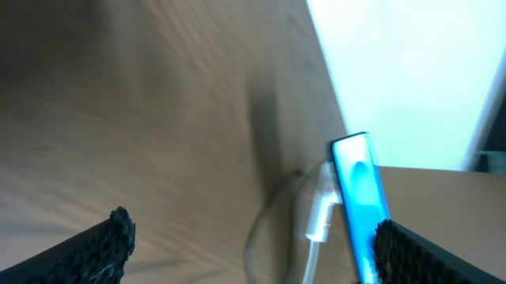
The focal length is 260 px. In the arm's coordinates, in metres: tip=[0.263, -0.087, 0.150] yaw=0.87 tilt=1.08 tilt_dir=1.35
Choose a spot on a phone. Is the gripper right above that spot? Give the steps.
Phone: pixel (352, 153)
Where the gripper would land: (56, 184)
Gap right in the image ≈ 0.182 m
Gap up in the image ≈ 0.018 m
Image right, in the arm's axes = (cos(yaw), sin(yaw)) = (cos(0.87), sin(0.87)) = (0.645, 0.764)
Image up, in the arm's axes = (-sin(yaw), cos(yaw)) = (-0.764, 0.645)
Move = gap right × image right + gap up × image up = 0.182 × (0.645, 0.764) + 0.018 × (-0.764, 0.645) = (0.104, 0.151) m
Goal = tip + move = (0.263, -0.087) + (0.104, 0.151) = (0.367, 0.064) m
Length of the move = √(0.104² + 0.151²) = 0.183 m
Lined up (within 0.02 m)? 0.183 ≥ 0.02, so no
